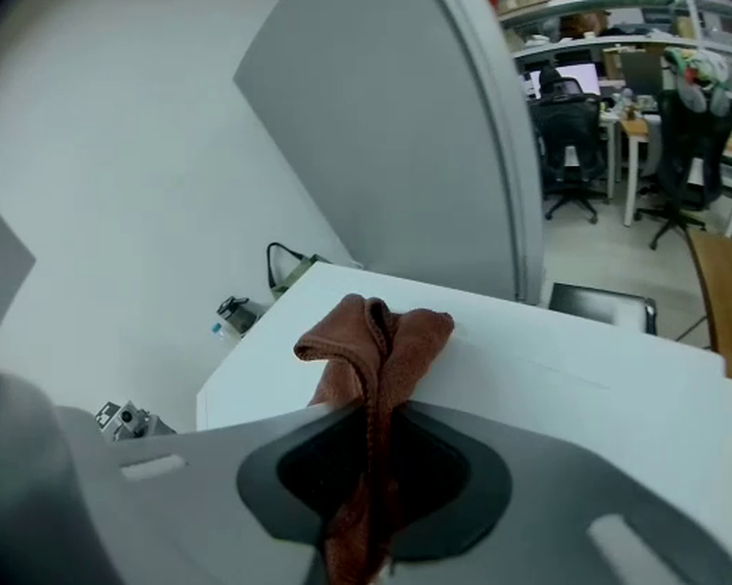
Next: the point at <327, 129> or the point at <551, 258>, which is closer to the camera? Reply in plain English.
The point at <327, 129> and the point at <551, 258> differ in depth, and the closer of them is the point at <327, 129>.

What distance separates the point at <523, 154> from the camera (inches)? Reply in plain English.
Looking through the camera, the point at <523, 154> is about 9.3 in away.

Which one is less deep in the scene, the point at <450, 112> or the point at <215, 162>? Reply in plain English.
The point at <450, 112> and the point at <215, 162> differ in depth, and the closer of them is the point at <450, 112>.

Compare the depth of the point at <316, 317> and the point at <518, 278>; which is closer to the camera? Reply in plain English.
The point at <316, 317> and the point at <518, 278> differ in depth, and the closer of them is the point at <316, 317>.

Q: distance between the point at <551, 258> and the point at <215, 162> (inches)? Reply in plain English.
Taking depth into account, the point at <551, 258> and the point at <215, 162> are 77.6 in apart.

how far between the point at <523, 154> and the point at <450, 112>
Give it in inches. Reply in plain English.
Measured point to point, the point at <523, 154> and the point at <450, 112> are 5.2 in apart.

